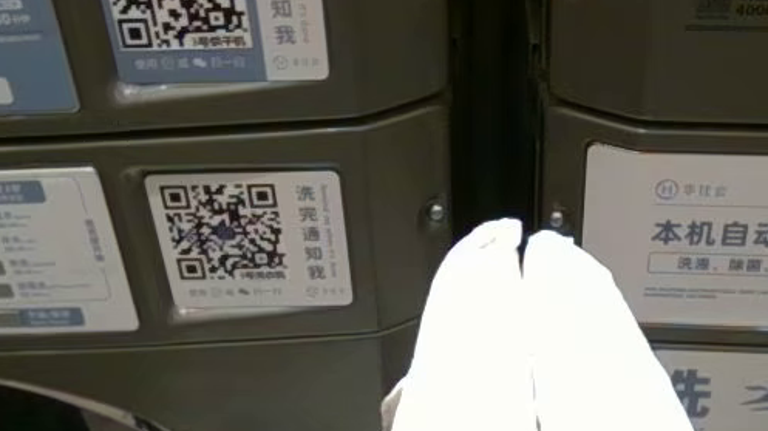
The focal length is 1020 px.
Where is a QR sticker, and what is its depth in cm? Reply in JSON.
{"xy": [251, 226], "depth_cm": 54.9}
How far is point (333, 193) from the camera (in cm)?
53.6
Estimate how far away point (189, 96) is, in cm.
49.6
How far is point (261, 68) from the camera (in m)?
0.488
